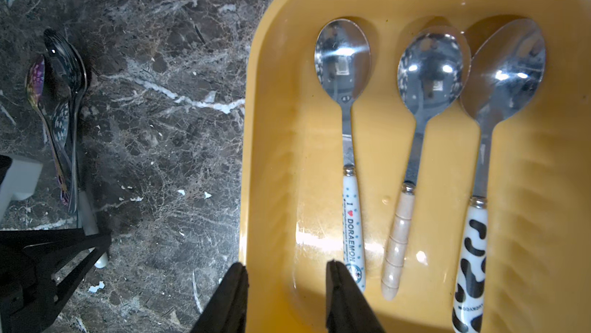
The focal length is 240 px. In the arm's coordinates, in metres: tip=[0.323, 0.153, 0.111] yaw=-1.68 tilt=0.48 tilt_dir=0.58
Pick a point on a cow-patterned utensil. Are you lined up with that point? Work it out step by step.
Cow-patterned utensil: at (508, 64)
Going straight down, the gripper lands at: (325, 190)
Offset right in the image ≈ 0.100 m
Offset up in the image ≈ 0.081 m
Image right, in the arm's axes = (cos(yaw), sin(yaw)) = (cos(-1.68), sin(-1.68)) = (-0.109, -0.994)
Image up, in the arm's axes = (-sin(yaw), cos(yaw)) = (0.994, -0.109)
Move = offset right × image right + offset up × image up = 0.100 × (-0.109, -0.994) + 0.081 × (0.994, -0.109) = (0.070, -0.108) m
Target = tip + move = (0.323, 0.153) + (0.070, -0.108) = (0.393, 0.045) m
Length of the move = √(0.070² + (-0.108)²) = 0.129 m
Lined up (within 0.02 m)? 0.129 ≥ 0.02, so no
